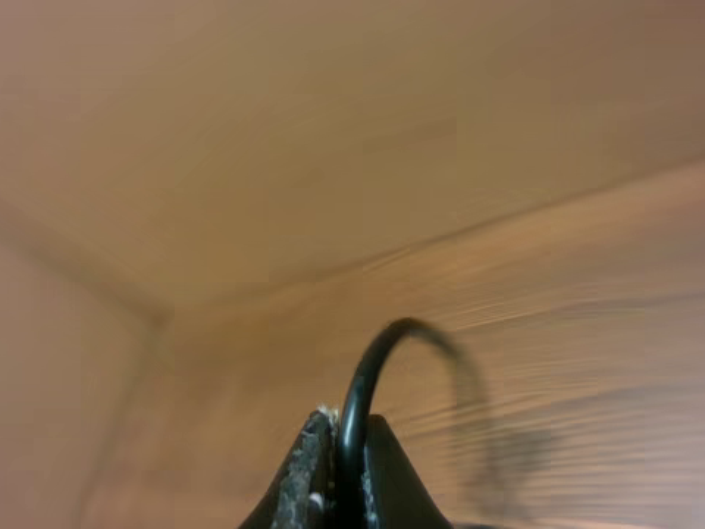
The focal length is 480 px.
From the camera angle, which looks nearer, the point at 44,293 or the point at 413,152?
the point at 413,152

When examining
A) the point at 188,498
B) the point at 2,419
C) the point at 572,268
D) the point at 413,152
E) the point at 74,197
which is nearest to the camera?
the point at 572,268

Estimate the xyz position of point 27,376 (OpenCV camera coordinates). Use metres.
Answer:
(-0.643, 0.222, 0.942)

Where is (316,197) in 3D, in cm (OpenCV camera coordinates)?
(-5.4, -10.0, 71.2)

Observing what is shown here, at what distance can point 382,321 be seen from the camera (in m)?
0.714

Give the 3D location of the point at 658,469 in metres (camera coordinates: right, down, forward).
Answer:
(0.267, 0.179, 0.410)

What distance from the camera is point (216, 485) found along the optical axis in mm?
746

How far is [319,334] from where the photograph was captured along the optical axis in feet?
2.581

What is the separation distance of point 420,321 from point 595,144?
1.023 ft

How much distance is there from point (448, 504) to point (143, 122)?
2.008 ft

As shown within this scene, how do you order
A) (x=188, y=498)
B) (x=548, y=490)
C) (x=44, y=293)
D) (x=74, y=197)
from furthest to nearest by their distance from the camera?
1. (x=44, y=293)
2. (x=74, y=197)
3. (x=188, y=498)
4. (x=548, y=490)

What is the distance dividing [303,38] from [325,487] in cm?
51.6

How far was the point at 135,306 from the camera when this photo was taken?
3.751 ft

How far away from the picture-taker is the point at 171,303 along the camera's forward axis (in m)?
1.119

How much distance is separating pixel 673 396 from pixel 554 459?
0.124 meters

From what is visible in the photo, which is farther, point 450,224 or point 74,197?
point 74,197

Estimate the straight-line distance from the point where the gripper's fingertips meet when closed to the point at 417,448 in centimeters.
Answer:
51.1

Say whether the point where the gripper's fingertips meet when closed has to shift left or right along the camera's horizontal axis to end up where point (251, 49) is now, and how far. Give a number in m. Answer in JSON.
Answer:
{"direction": "left", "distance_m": 0.112}

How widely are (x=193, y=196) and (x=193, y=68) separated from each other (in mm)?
249

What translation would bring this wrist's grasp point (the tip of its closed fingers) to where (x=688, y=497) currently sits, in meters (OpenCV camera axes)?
(0.276, 0.158, 0.292)

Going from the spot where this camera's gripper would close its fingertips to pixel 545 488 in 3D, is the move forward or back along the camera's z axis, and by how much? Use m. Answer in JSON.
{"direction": "forward", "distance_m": 0.362}

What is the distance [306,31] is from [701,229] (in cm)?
46.6

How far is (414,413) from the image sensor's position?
0.593m

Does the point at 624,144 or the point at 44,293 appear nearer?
the point at 624,144

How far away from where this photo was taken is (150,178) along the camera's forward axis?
0.749 meters

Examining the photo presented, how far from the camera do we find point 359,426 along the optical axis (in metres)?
0.083

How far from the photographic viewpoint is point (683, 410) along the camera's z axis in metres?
0.420
